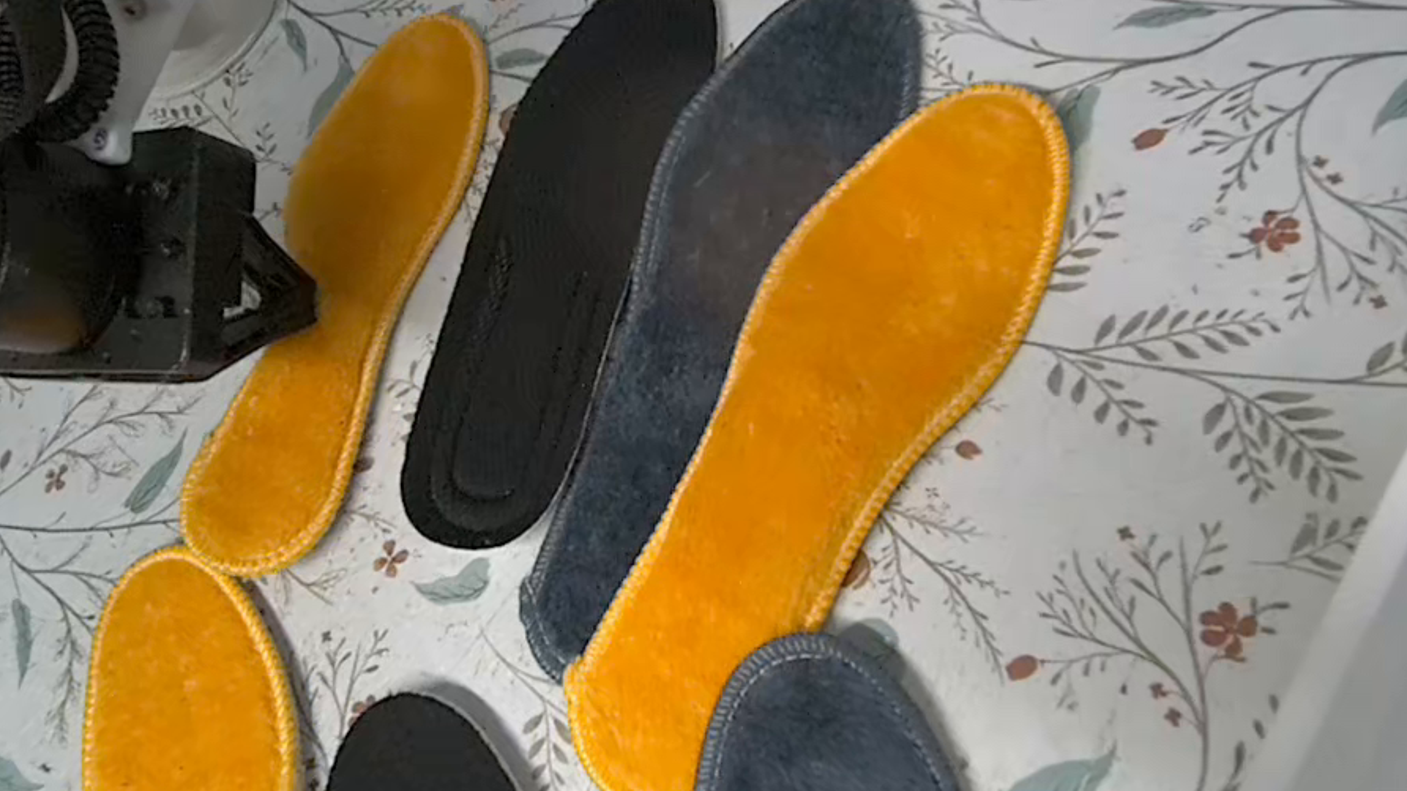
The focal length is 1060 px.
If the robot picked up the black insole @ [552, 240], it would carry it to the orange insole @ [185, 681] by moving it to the left in the frame.
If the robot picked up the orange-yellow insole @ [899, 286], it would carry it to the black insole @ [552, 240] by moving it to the left in the frame.
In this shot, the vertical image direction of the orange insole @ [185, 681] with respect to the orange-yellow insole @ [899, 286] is down.
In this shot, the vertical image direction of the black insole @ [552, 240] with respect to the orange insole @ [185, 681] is up.
